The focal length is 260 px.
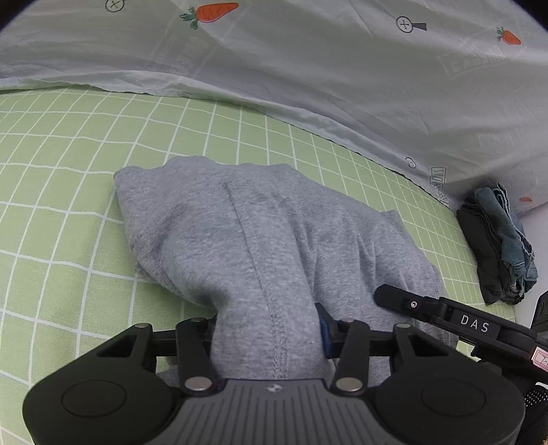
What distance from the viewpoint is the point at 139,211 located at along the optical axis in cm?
14.0

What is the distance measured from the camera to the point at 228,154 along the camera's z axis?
0.884ft

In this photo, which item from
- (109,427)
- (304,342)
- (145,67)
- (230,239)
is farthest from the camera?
(145,67)

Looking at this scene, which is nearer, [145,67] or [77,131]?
[77,131]

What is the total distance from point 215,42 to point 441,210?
21.56 inches

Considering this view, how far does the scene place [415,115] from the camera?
366 mm

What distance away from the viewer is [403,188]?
430 millimetres

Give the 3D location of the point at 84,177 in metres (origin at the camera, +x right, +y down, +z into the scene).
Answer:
(-0.173, -0.067, 0.181)

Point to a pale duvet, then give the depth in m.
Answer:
(343, 79), 0.324 m

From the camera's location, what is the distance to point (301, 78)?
1.055 ft

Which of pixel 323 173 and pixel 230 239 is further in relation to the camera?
pixel 323 173

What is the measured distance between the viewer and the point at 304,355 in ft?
0.305

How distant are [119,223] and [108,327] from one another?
0.084 m

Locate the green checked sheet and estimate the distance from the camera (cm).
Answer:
[62,178], 17.0 cm

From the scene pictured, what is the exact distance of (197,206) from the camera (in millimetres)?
126

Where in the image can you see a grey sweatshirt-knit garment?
[247, 226]

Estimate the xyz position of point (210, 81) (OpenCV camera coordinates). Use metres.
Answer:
(-0.092, -0.245, 0.305)

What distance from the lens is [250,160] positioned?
0.279m

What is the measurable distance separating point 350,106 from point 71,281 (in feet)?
1.465

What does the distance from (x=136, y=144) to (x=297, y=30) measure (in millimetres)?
256
